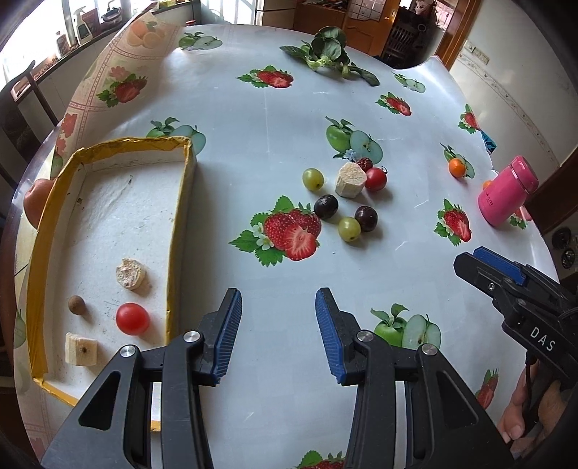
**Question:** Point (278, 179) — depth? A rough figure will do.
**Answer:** 25 cm

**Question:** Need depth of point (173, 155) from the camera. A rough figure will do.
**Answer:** 24 cm

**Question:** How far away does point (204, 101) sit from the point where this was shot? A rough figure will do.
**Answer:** 27 cm

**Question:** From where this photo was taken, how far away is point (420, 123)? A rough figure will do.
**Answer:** 34 cm

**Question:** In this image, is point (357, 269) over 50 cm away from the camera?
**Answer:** no

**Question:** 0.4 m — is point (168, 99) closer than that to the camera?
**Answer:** yes

